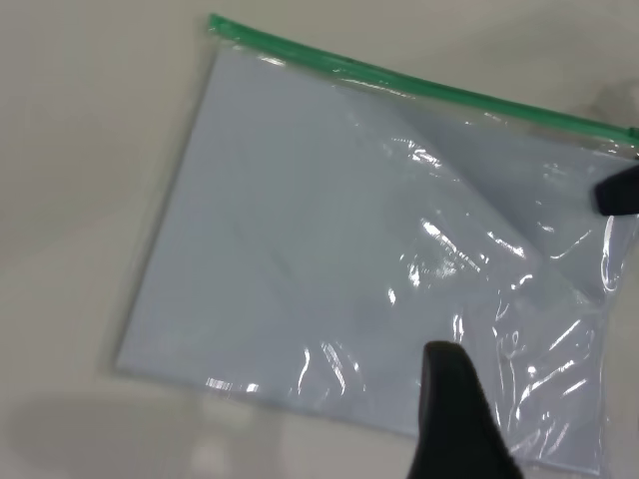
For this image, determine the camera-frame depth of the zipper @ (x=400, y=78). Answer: ~0.421 m
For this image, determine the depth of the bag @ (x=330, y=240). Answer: ~0.389 m
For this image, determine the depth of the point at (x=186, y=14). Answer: ~0.409 m
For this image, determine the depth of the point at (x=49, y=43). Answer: ~0.384 m
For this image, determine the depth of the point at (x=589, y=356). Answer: ~0.402 m
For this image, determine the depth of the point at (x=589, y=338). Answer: ~0.404 m
